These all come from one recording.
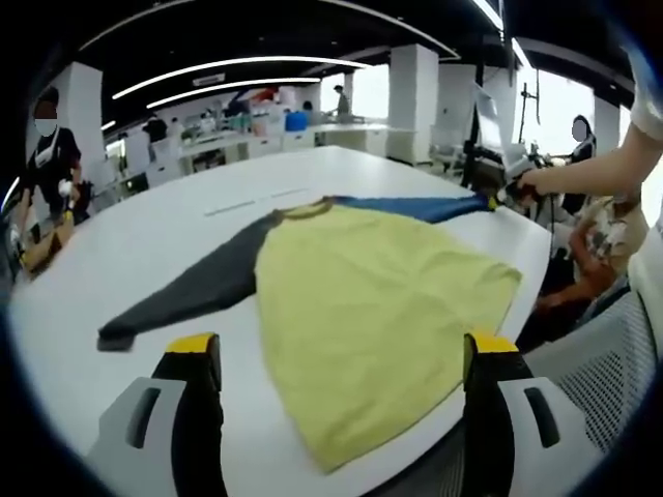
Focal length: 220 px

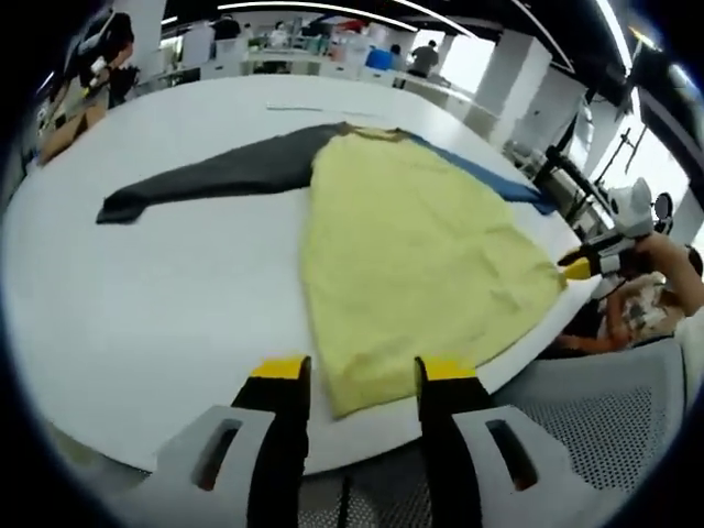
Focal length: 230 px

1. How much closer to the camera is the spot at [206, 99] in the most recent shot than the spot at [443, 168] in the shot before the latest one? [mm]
2622 mm
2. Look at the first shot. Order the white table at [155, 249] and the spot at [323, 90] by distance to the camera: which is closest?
The white table at [155, 249]
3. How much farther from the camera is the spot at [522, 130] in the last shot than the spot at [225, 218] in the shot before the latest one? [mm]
2546 mm
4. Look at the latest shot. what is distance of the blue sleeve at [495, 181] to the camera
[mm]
420 mm
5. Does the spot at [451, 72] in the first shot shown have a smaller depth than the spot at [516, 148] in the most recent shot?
No
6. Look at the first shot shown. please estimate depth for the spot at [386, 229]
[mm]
392 mm
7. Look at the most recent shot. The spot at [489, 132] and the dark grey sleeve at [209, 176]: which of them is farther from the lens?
The spot at [489, 132]
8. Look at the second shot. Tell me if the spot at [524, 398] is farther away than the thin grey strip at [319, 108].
No
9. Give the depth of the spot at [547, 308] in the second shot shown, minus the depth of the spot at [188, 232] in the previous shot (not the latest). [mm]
-167 mm
